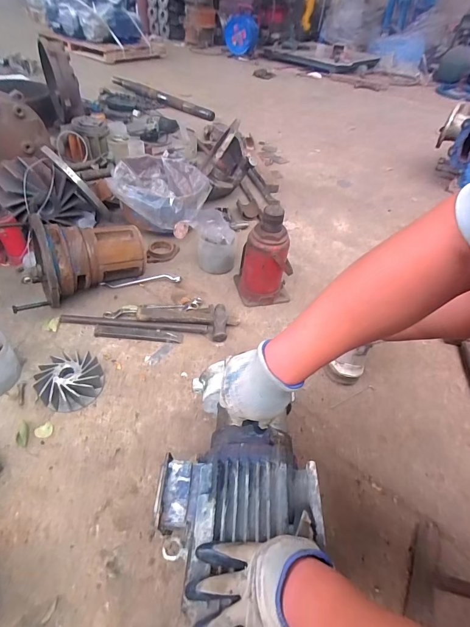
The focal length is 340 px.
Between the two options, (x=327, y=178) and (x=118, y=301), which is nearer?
(x=118, y=301)

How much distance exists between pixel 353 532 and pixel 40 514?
1.893 ft

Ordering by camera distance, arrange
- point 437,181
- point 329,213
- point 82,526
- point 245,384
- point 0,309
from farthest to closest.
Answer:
point 437,181
point 329,213
point 0,309
point 82,526
point 245,384

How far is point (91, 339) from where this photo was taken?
0.89 m

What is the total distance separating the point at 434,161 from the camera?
2.03 metres

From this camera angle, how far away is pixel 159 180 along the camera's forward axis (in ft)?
4.51

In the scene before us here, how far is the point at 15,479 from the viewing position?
65.6 cm

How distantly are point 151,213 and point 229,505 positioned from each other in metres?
0.93

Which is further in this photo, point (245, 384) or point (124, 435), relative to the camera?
point (124, 435)

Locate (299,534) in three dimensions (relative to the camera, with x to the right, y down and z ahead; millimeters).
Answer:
(82, 284, 435)

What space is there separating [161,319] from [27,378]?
343 mm

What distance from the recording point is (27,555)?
57.6 cm

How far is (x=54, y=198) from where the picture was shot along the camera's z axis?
3.773ft

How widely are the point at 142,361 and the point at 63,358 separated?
0.18 meters

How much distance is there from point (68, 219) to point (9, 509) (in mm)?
935

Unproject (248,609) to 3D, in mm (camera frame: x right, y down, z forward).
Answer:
(15, 344, 395)

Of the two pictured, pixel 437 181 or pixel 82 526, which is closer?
pixel 82 526

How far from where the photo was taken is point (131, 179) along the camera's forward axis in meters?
1.27

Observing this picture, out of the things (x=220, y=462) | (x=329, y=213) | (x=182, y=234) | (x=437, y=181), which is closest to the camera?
(x=220, y=462)

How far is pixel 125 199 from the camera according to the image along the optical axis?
1136mm

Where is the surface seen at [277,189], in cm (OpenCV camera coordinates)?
(19.6, -56.8, 154.9)

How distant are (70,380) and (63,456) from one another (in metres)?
0.16

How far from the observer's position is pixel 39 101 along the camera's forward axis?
2.16m
